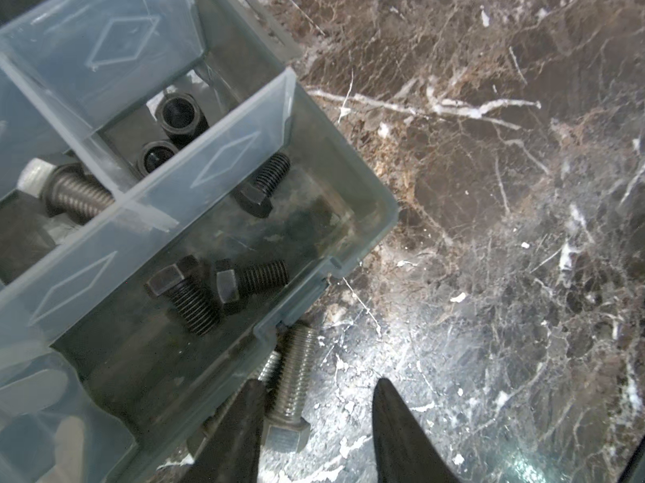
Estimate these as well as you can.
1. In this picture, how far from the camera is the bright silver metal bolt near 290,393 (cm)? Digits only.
12.9
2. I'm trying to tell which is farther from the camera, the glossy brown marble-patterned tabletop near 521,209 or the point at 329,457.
glossy brown marble-patterned tabletop near 521,209
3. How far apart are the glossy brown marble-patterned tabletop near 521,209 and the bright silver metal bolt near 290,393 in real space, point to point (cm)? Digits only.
17.5
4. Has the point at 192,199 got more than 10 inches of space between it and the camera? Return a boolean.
False
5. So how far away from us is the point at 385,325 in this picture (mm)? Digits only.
155
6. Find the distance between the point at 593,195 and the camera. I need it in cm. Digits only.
18.9
